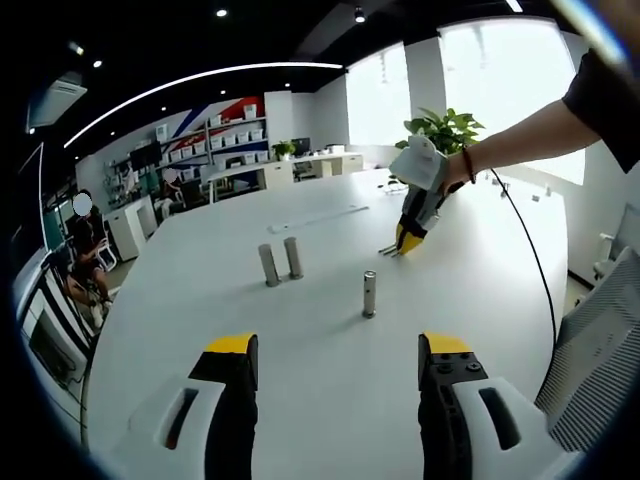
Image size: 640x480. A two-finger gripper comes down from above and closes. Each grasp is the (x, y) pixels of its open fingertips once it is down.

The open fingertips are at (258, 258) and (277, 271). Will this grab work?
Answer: Yes

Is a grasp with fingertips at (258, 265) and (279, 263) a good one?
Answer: Yes

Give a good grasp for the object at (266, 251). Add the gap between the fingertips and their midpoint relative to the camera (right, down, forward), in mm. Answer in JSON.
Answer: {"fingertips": [[255, 267], [281, 261]], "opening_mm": 41, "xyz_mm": [-97, 32, 310]}

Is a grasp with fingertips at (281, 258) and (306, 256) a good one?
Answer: Yes

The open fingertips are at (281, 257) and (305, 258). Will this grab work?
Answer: Yes

